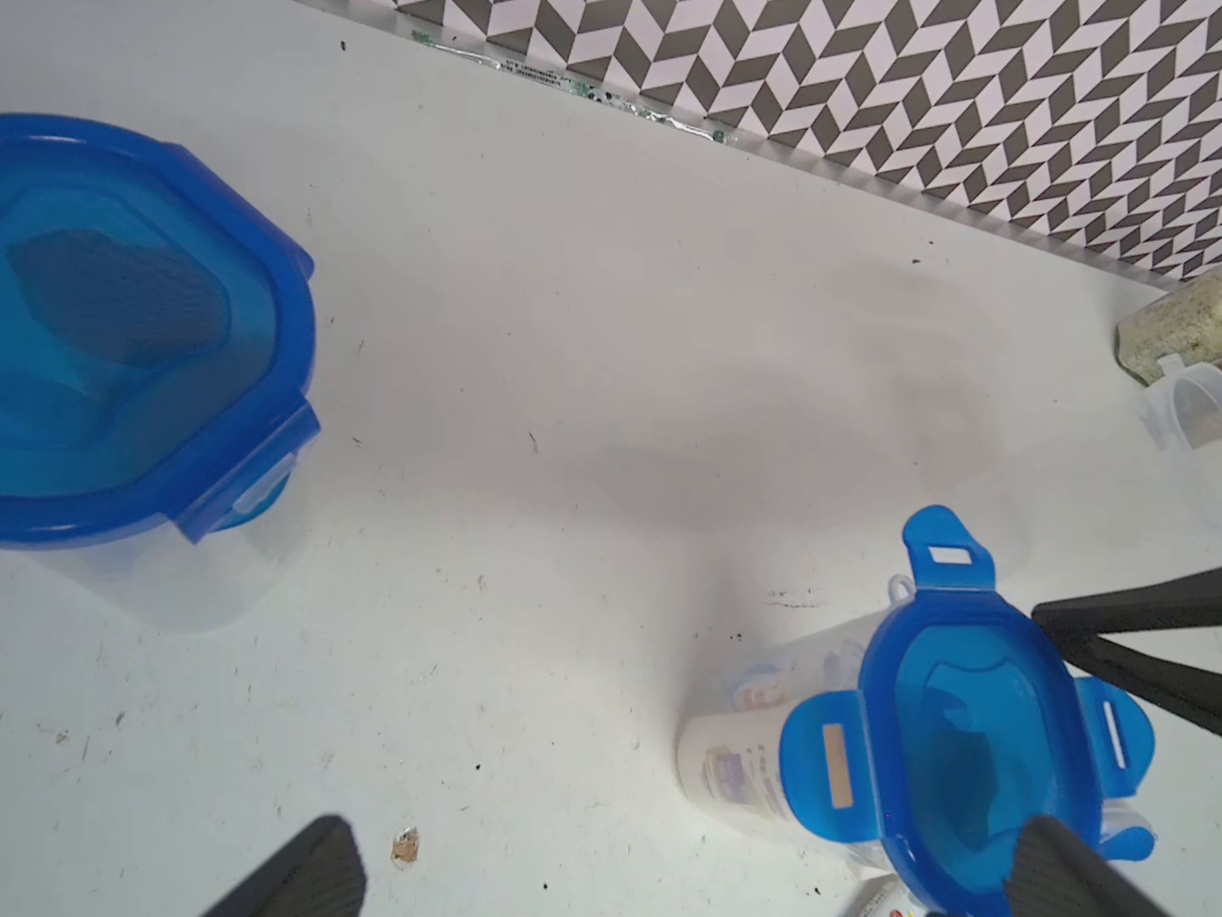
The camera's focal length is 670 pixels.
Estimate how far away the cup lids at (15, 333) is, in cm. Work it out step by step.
Actual size: about 8.8 cm
Edges: (1, 115), (30, 549)
Size in the image = sqrt((30 - 1)^2 + (549 - 115)^2) = 435 px
Distance from the camera = focal length * actual size / size in the image = 670 * 8.8 / 435 = 13.6 cm
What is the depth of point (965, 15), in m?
0.422
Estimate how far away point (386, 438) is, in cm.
29.8
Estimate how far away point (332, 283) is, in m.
0.314
